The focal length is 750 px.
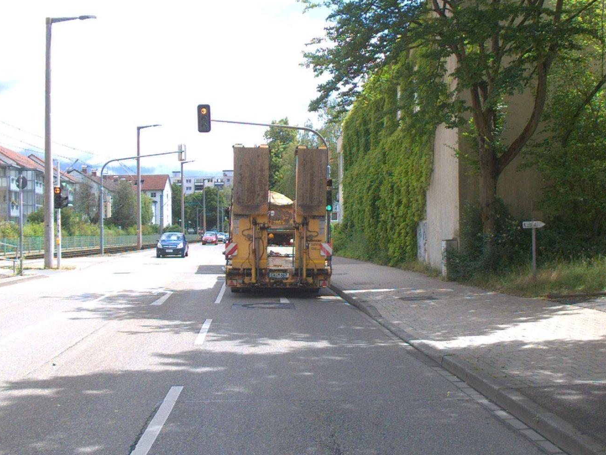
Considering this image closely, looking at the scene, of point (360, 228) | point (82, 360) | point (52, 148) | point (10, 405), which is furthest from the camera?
point (360, 228)

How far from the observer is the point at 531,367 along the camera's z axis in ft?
26.6

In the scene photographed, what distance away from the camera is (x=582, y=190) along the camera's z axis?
20.9 metres

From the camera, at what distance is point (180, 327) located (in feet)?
40.7

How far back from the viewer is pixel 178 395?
7.16 m

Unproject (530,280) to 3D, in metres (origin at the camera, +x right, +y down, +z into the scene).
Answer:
(4.94, 1.09, 16.25)

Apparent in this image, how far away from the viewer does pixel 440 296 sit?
1632 cm

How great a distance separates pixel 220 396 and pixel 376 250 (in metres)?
27.4

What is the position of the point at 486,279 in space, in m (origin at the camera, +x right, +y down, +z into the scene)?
(4.56, 1.23, 18.61)

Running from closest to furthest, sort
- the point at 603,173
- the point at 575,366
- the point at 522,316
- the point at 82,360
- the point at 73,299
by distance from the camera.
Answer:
the point at 575,366, the point at 82,360, the point at 522,316, the point at 73,299, the point at 603,173

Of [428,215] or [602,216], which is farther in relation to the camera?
[428,215]

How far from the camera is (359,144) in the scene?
43591mm

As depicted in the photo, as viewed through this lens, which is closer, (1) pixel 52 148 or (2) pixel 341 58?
(2) pixel 341 58

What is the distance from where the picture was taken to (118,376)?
8.11 meters

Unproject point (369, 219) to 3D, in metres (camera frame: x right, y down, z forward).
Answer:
(3.05, -0.32, 34.14)

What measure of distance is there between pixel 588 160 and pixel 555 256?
3.81m

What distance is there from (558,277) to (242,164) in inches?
289

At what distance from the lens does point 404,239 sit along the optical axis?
28075mm

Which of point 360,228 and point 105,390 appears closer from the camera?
point 105,390

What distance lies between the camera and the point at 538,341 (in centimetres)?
993

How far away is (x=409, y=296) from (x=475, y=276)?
307 cm

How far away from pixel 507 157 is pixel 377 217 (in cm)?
1421

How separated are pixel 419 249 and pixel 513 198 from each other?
678 cm
